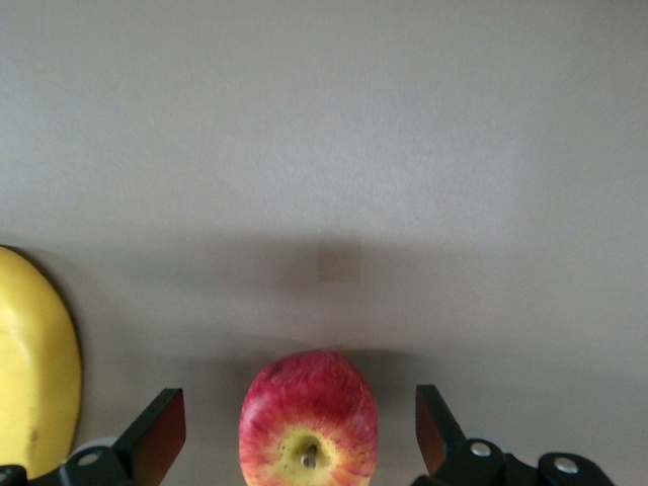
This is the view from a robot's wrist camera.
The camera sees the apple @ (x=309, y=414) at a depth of 17.3 centimeters.
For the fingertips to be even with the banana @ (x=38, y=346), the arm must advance 3.7 centimeters.
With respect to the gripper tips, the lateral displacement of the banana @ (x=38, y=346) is 13.8 centimeters to the left.
